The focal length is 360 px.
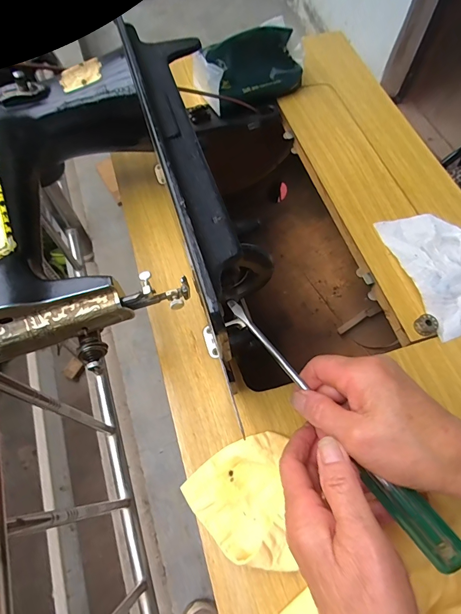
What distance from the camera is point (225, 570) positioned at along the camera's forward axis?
0.289 m

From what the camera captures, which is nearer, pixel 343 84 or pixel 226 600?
pixel 226 600

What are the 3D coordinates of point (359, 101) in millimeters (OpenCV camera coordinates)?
(194, -309, 544)

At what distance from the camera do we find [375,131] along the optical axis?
518 mm

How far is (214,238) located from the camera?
0.228 m

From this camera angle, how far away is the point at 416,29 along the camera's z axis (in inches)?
52.20

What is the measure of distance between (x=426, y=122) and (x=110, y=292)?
1675 mm

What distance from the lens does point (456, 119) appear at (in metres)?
1.369

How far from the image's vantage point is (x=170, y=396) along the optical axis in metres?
0.352

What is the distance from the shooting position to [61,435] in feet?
2.539

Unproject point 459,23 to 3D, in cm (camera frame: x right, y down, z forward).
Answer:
(76.9, -95.4, 121.5)

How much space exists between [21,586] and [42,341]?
0.549 m

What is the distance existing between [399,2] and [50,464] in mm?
1806

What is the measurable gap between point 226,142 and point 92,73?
31.1 centimetres

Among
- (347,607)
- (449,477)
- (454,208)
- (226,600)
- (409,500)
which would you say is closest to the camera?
(347,607)

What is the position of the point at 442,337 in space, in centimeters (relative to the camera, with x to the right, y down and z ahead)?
(22.3, 3.2, 38.1)

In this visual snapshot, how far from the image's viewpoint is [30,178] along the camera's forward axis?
0.353 meters

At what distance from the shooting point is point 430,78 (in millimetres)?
1380

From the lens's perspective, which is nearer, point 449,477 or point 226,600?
point 449,477

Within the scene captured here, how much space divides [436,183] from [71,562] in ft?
2.915

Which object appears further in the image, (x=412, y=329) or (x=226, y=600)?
(x=412, y=329)

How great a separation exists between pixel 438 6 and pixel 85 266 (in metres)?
1.487

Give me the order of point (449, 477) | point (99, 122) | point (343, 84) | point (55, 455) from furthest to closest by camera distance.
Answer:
point (55, 455) > point (343, 84) > point (99, 122) > point (449, 477)
